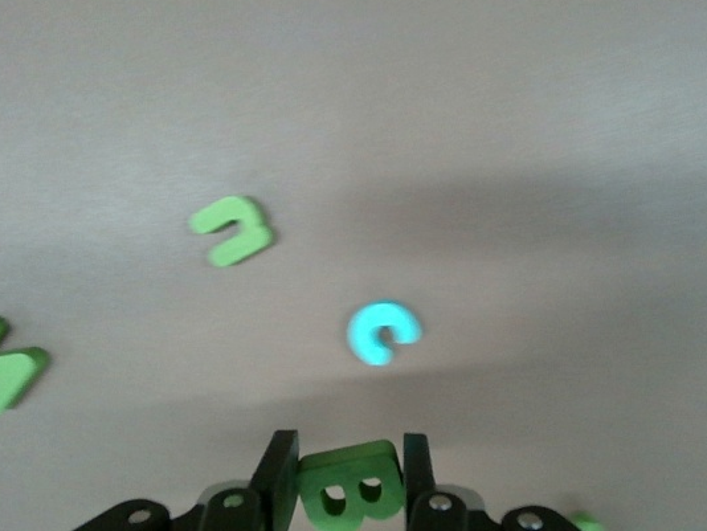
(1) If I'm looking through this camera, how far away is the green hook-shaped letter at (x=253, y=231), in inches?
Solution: about 7.7 in
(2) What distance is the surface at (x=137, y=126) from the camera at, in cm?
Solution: about 20.0 cm
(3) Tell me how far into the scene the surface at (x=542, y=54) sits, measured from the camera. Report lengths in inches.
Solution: about 7.5 in
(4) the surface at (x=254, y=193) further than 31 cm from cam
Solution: no
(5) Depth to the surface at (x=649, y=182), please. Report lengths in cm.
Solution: about 19.5 cm
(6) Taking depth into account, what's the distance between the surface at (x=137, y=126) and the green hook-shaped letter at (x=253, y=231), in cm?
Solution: about 6.0 cm
